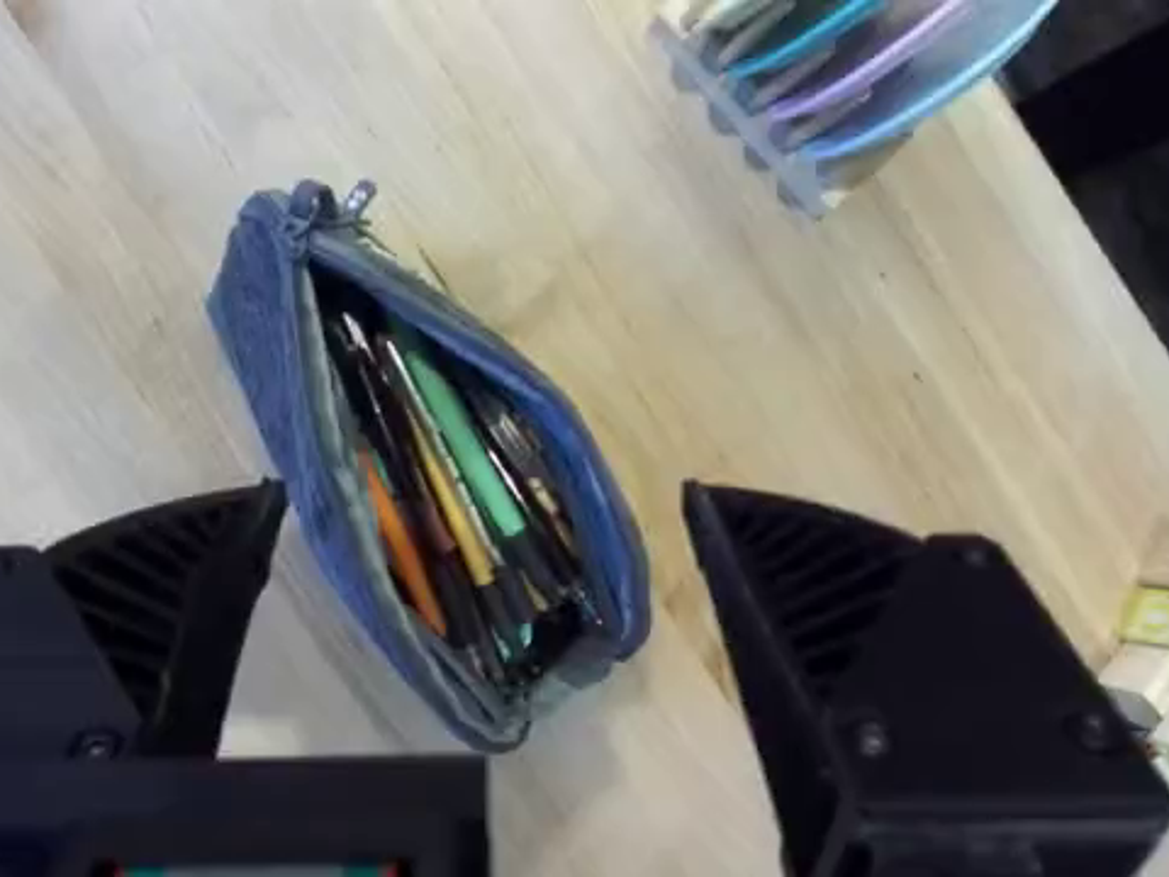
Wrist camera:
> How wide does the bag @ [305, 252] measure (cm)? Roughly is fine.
roughly 10 centimetres
